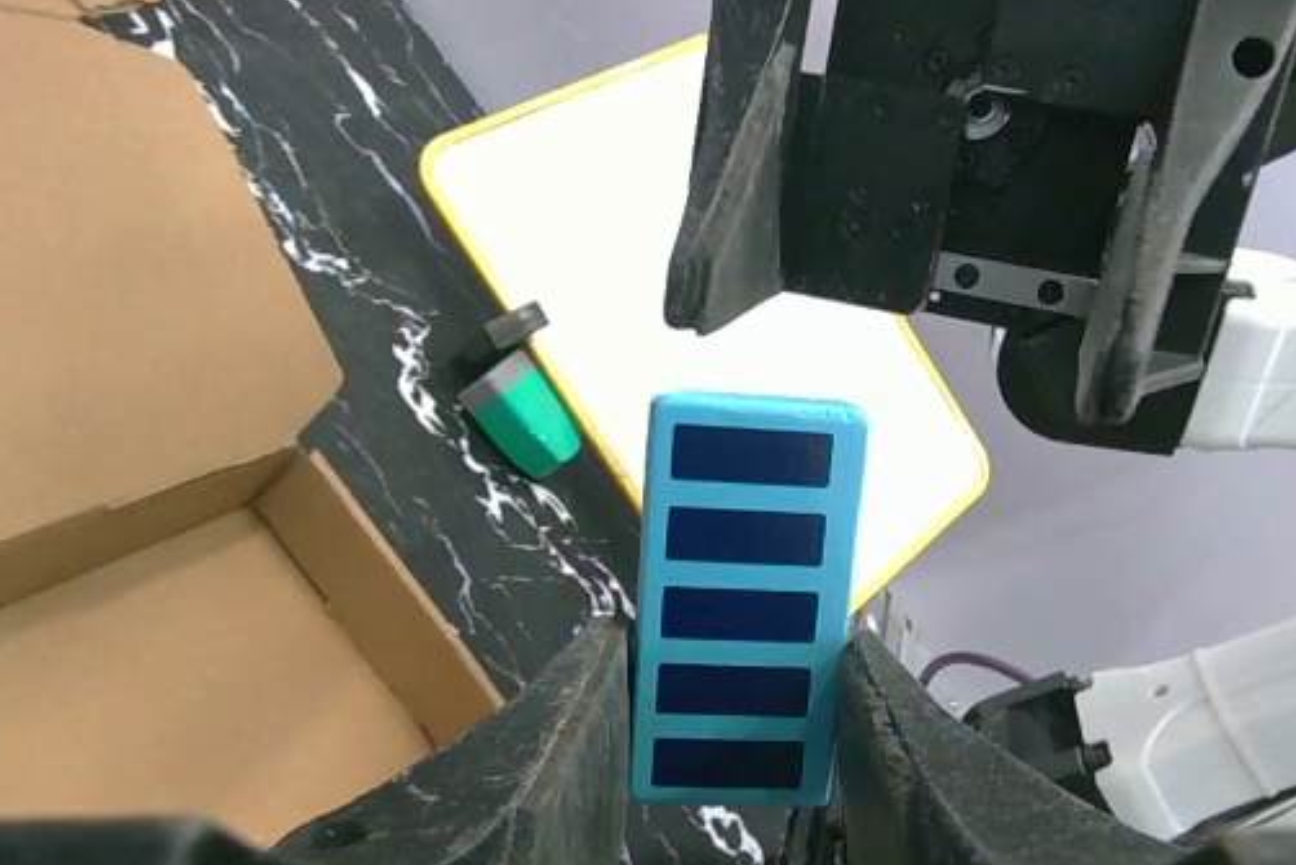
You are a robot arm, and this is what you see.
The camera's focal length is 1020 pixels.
Is the small blue striped block located at (749, 476) more than 0.5 inches in width?
A) No
B) Yes
B
The small blue striped block located at (749, 476) doesn't move. Which direction in the frame, up or down, does the box located at (182, 631) have to travel to reach it?
A) down
B) up
B
In the picture, would the box located at (182, 631) be moved right or left to get to the small blue striped block located at (749, 476)?
A) right
B) left
A
To get the small blue striped block located at (749, 476) over to the box located at (182, 631), would it have to move closer to the camera or farther from the camera?
A) closer
B) farther
B
